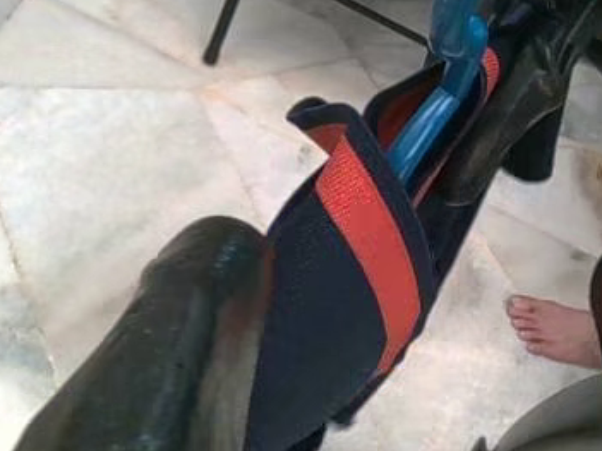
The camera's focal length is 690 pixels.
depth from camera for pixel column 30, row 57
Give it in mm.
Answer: around 1074 mm
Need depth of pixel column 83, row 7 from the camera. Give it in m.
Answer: around 1.156 m
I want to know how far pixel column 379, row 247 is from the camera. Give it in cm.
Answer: around 16.6 cm
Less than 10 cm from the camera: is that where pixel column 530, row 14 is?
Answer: no
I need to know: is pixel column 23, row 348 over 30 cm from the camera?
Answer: yes
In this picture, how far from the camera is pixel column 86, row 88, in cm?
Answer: around 106.1 cm
